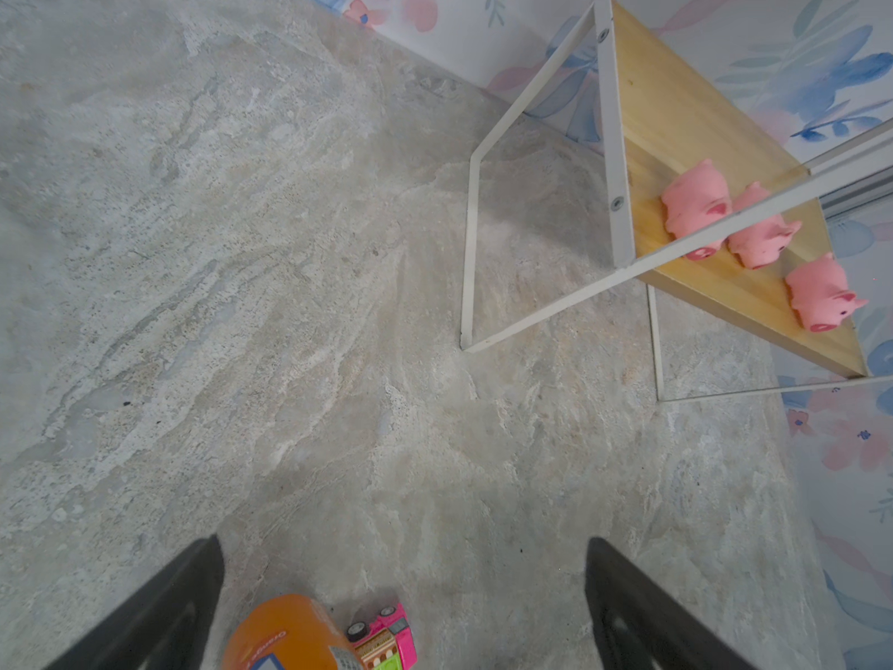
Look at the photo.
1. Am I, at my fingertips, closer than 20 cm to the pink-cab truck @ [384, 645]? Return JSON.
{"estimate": true}
